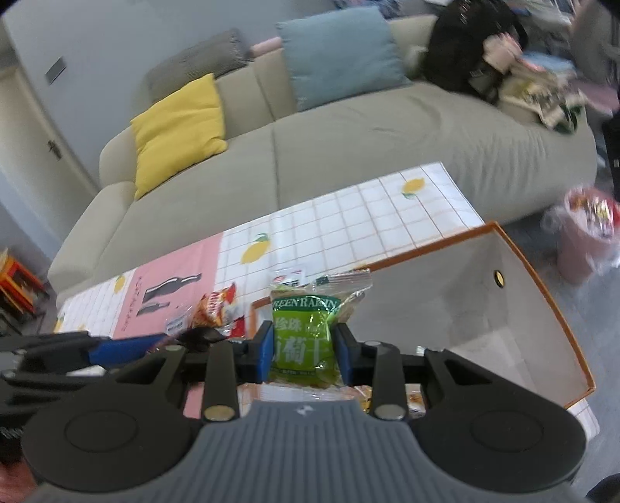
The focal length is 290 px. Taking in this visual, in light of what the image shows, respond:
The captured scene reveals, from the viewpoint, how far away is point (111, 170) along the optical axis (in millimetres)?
1205

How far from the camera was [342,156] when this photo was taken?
0.679 metres

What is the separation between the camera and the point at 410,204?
1.644 ft

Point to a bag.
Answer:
(585, 236)

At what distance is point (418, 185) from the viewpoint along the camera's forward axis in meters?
0.531

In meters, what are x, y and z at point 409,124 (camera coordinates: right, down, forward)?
(0.276, -0.364, 0.677)

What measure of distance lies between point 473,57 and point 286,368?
1.012 m

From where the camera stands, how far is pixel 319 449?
45mm

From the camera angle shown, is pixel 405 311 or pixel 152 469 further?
pixel 405 311

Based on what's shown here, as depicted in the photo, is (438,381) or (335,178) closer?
(438,381)

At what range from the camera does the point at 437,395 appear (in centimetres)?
6.7

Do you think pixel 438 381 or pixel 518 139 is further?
pixel 518 139

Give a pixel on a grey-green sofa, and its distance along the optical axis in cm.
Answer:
(349,139), 71.9 cm

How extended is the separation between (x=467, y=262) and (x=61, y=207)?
3.150 metres

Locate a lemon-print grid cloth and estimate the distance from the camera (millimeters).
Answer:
[349, 224], 521 millimeters

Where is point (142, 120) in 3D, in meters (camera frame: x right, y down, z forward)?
(-0.718, -0.617, 1.018)

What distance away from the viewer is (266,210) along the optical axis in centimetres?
66.4

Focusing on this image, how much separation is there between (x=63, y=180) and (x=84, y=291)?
2401mm

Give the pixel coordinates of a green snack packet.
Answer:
[304, 337]

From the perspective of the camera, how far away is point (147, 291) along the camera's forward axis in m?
0.604

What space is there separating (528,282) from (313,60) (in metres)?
1.036
